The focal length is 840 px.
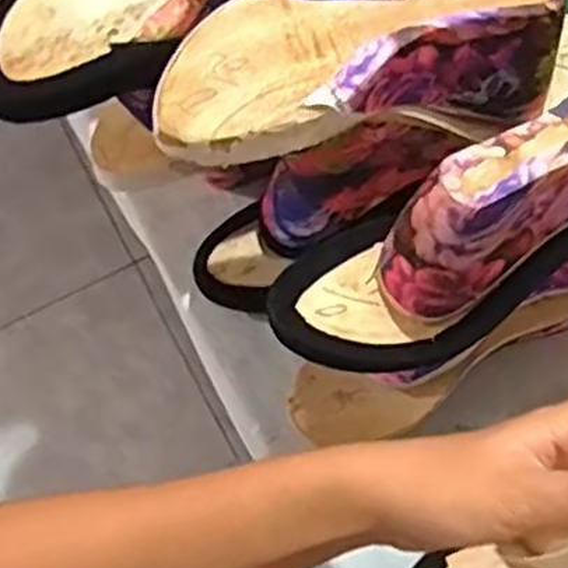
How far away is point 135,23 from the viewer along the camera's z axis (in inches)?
16.75

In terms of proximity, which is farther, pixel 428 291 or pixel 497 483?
pixel 428 291

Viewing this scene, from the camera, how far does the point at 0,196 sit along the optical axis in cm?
158.9

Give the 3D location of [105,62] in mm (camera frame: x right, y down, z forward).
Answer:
(-86, -109, 423)

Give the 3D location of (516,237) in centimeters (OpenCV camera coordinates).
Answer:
(11.8, -2.4, 41.2)

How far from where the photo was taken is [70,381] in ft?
4.528

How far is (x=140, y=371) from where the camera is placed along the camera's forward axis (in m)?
1.336

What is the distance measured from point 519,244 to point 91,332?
108.7 centimetres

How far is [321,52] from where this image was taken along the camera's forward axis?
1.329ft

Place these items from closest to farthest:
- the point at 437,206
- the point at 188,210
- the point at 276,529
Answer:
the point at 276,529 < the point at 437,206 < the point at 188,210

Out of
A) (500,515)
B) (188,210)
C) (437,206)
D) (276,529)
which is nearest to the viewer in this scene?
(500,515)

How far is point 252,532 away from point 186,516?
27 mm

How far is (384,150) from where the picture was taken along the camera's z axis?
486mm

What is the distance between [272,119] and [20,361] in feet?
3.719

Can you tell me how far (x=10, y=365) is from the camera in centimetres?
142.7

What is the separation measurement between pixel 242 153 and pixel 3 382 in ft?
3.681

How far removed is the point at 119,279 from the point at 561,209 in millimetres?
1096

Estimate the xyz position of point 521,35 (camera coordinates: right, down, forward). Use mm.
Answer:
(127, -133, 433)

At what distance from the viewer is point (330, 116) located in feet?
1.299

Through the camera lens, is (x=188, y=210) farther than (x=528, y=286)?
Yes

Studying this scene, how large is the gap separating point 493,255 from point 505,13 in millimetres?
127

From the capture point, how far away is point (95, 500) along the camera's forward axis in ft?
1.191

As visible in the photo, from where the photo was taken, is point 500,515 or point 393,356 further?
point 393,356
